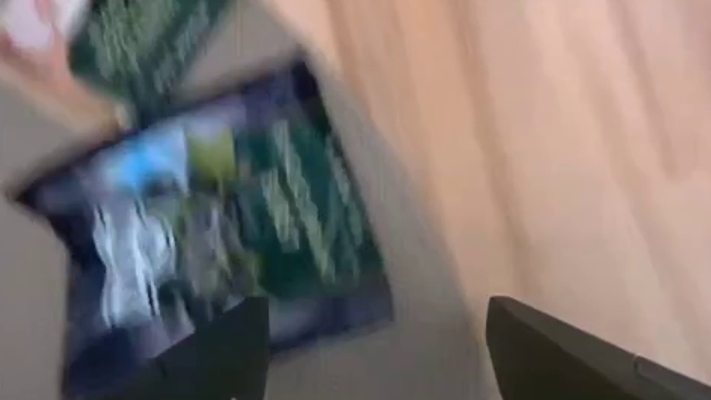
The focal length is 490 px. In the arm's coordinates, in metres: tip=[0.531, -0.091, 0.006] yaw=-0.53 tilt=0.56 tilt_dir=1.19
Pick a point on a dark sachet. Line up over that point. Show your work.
Dark sachet: pixel (213, 246)
Where the gripper would land: (384, 317)
Gap right in the image ~ -0.041 m
Gap up in the image ~ 0.017 m
Image right, in the arm's axes = (cos(yaw), sin(yaw)) = (cos(-0.53), sin(-0.53)) = (0.863, -0.506)
Image up, in the arm's axes = (-sin(yaw), cos(yaw)) = (0.506, 0.863)
Move = gap right * image right + gap up * image up = -0.041 * (0.863, -0.506) + 0.017 * (0.506, 0.863) = (-0.027, 0.035) m
New position = tip + move = (0.531, -0.091) + (-0.027, 0.035) = (0.504, -0.056) m
Length of the move = sqrt((-0.027)**2 + 0.035**2) = 0.044 m
Lined up already (within 0.02 m)? 0.044 >= 0.02, so no
